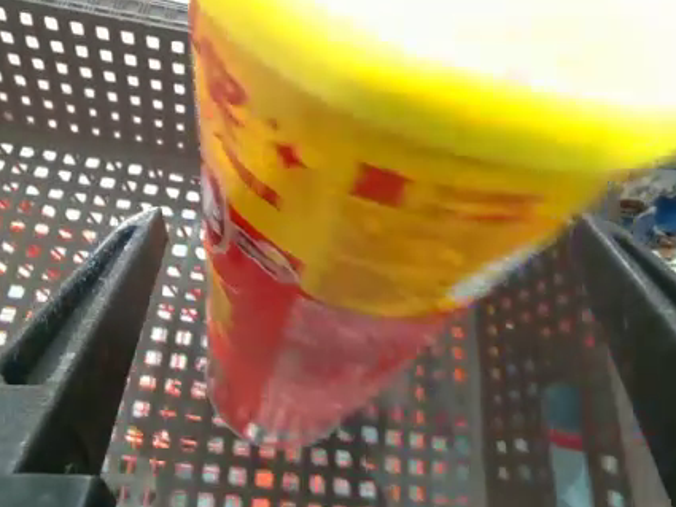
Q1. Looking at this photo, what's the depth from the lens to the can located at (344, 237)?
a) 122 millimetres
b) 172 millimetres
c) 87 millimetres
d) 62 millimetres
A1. d

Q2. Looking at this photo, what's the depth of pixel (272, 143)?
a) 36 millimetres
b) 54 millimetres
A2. b

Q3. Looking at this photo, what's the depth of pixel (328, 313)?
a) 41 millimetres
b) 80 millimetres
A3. b

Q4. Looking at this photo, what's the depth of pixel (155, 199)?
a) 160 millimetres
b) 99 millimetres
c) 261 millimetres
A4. c

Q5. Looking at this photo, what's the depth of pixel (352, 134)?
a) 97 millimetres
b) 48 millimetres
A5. b

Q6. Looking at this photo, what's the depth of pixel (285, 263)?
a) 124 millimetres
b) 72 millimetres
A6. b

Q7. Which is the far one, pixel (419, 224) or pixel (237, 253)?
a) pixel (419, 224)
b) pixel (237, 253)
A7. b

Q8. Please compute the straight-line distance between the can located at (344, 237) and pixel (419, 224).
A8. 10 millimetres

